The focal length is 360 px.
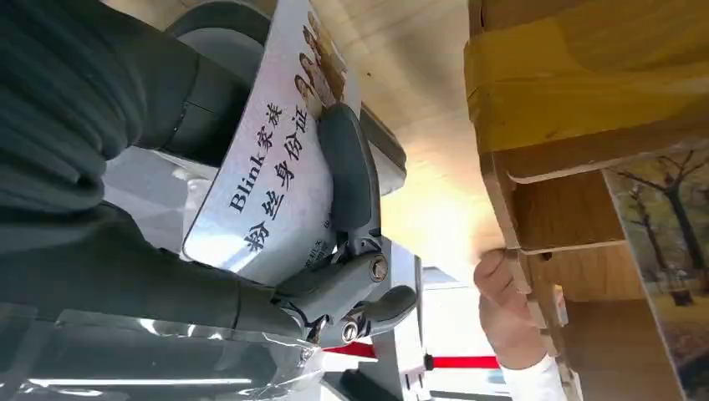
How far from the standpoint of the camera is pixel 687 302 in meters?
0.07

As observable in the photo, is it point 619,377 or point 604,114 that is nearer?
point 604,114

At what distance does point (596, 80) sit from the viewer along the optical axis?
3.60 inches

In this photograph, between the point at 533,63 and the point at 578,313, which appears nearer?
the point at 533,63

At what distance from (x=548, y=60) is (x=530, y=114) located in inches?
0.72

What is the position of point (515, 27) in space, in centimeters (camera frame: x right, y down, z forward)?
(4.8, -5.2, 10.6)

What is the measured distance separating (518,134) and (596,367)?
15.8cm

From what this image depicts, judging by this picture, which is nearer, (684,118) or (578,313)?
(684,118)

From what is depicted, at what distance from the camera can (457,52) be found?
148 mm

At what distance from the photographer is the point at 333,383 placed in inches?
46.15

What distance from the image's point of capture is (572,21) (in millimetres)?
100

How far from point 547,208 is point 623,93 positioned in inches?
1.53

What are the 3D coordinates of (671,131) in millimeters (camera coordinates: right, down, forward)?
(70, -16, 79)

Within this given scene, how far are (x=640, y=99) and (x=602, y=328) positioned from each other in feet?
0.49

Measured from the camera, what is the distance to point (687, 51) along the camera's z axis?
8.5 cm

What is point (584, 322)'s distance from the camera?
0.635 feet

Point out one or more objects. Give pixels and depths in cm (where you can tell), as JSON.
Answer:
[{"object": "box wall", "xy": [568, 100], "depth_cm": 9.2}, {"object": "tree-picture card", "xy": [670, 242]}, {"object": "white card", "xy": [268, 179]}]

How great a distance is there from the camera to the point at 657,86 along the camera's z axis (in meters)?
0.08
